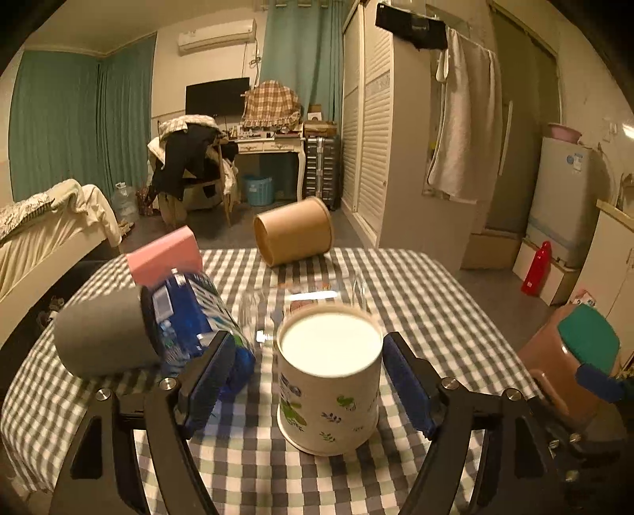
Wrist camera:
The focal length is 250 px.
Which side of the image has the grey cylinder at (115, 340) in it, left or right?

left

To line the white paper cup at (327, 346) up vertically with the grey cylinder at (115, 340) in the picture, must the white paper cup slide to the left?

yes

